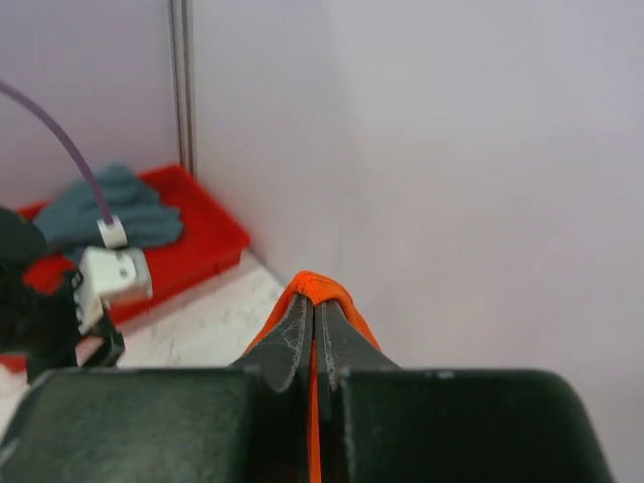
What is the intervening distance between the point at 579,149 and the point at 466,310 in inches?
9.03

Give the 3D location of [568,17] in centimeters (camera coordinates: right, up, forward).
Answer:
(19.6, 17.8, 30.7)

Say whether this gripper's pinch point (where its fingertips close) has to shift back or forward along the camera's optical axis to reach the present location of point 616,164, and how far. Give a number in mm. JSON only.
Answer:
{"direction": "forward", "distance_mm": 172}

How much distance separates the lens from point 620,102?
304mm

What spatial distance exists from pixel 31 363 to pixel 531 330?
0.503 meters

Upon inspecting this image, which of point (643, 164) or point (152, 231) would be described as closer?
point (643, 164)

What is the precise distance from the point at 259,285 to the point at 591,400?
0.558m

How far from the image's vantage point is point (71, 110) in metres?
0.664

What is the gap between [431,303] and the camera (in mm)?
527

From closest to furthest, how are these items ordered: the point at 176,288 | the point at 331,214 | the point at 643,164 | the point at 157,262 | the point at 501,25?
the point at 643,164
the point at 501,25
the point at 331,214
the point at 176,288
the point at 157,262

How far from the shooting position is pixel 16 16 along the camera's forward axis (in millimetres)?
541

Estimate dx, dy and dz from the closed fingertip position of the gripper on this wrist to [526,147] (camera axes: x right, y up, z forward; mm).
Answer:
(195, 110, 217)

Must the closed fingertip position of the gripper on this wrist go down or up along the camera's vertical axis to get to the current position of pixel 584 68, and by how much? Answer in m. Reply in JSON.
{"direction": "up", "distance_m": 0.160}

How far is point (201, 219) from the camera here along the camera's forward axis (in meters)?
0.844

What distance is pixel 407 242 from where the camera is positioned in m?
0.516

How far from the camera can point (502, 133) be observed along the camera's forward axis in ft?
1.235

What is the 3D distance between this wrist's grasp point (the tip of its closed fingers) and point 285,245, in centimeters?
59.1

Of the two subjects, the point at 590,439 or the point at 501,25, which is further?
the point at 501,25

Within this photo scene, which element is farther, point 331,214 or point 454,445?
point 331,214

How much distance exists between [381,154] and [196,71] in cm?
43.9

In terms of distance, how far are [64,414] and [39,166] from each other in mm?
823

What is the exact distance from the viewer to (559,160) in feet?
1.148

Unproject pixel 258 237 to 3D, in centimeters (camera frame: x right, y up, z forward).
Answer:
(-12.7, 0.9, 80.4)

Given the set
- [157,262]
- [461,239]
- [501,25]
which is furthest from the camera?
[157,262]

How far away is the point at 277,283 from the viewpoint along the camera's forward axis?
796mm

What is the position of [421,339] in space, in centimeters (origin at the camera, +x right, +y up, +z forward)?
(14.6, -14.1, 56.9)

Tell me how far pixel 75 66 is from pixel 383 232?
557 millimetres
